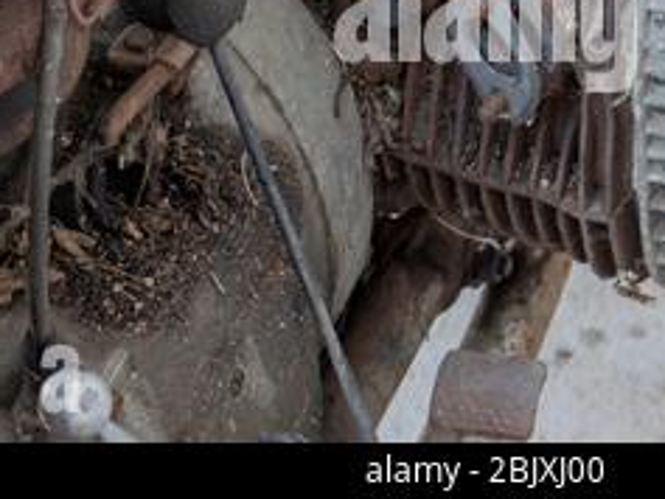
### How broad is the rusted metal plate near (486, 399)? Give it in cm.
3.6 cm

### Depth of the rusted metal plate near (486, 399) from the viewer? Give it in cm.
76.8 cm

